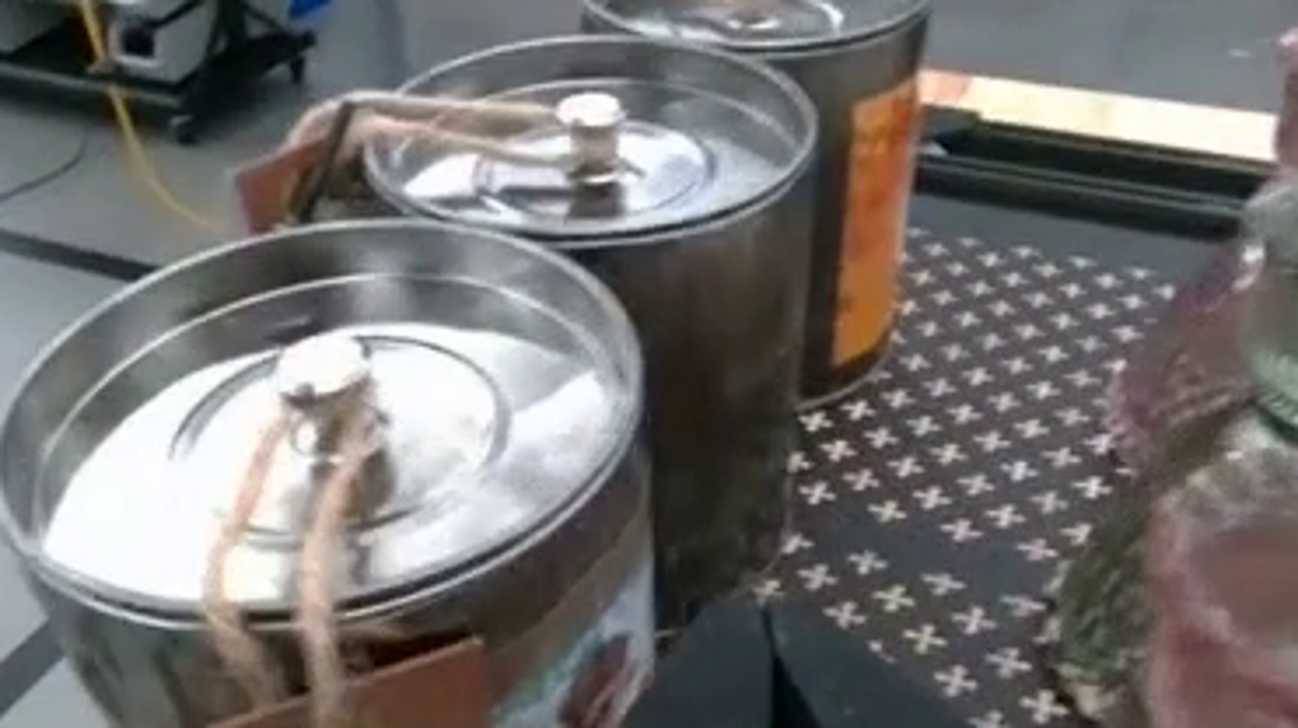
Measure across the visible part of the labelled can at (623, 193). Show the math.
Actual size ≈ 9.0 cm
Edge pixels: (526, 47), (792, 450)
Apparent size = √((792 - 526)² + (450 - 47)²) = 483 px
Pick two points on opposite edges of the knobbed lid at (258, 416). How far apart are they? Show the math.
Actual size ≈ 7.6 cm
Edge pixels: (3, 421), (637, 409)
Apparent size = √((637 - 3)² + (421 - 409)²) = 634 px
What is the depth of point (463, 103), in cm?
19.2
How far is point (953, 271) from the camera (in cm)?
32.5
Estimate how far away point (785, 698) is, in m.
0.086
